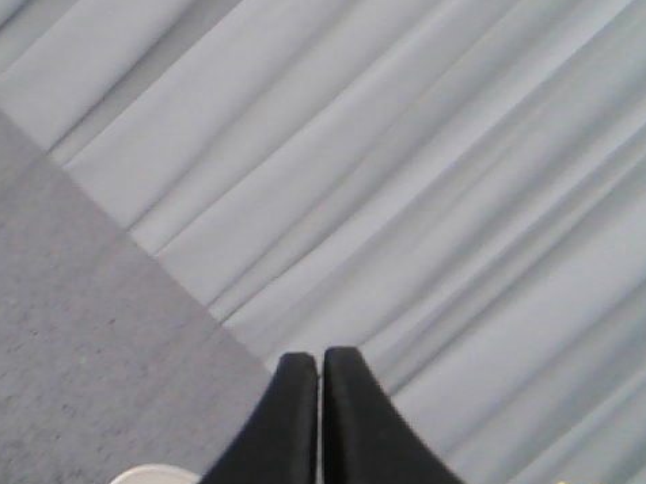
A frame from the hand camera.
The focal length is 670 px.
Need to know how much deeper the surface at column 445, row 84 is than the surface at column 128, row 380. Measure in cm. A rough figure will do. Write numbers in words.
Twenty-six centimetres.
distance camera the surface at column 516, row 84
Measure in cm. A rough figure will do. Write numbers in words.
Seventy-seven centimetres.
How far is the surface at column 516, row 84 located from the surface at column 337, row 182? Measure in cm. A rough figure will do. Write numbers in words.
Twenty-three centimetres.
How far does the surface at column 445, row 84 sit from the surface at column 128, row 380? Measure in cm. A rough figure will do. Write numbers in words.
Forty-eight centimetres.
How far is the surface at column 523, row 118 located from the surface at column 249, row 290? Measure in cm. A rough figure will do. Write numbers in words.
Thirty-eight centimetres.
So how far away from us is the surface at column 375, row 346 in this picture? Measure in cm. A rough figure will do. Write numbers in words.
Eighty-two centimetres.
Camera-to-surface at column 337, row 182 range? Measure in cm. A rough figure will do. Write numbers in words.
Seventy-nine centimetres.
